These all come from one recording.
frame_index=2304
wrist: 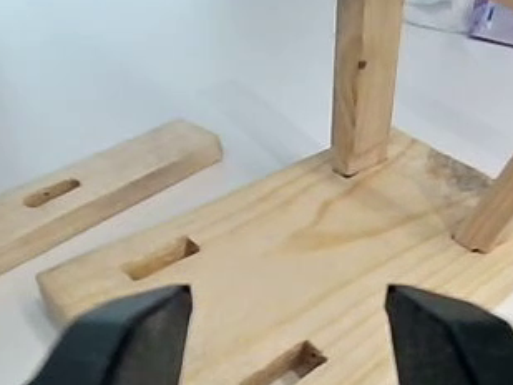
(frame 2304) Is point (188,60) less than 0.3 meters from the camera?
No
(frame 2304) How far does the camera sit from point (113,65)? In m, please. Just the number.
0.468
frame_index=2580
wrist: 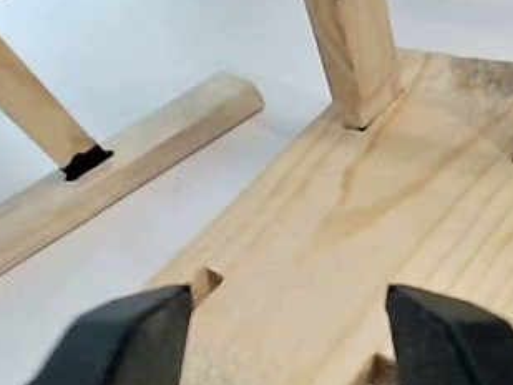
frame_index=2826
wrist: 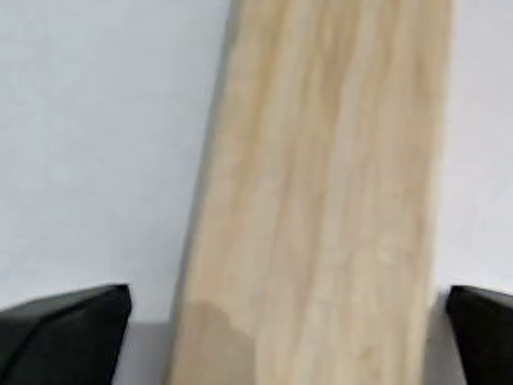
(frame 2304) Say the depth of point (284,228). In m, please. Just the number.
0.250
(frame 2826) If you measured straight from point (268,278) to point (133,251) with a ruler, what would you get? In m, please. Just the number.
0.034
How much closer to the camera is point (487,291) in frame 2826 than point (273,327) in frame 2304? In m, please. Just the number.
0.110
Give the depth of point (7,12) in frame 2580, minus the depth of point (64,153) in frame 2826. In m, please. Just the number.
0.546
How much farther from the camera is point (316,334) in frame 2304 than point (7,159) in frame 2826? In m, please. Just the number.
0.085
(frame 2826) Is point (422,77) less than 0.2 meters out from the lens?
Yes
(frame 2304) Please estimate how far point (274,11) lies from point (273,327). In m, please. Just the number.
0.492
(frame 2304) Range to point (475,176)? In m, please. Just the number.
0.293
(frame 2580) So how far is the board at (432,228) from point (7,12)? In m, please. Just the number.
0.627
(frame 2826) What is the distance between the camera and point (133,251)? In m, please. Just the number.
0.099
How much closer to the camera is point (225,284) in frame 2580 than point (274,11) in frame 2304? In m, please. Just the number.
0.417
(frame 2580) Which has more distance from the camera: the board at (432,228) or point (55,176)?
point (55,176)
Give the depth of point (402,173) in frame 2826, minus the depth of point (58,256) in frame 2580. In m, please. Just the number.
-0.200
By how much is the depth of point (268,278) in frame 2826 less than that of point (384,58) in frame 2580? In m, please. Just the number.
0.171
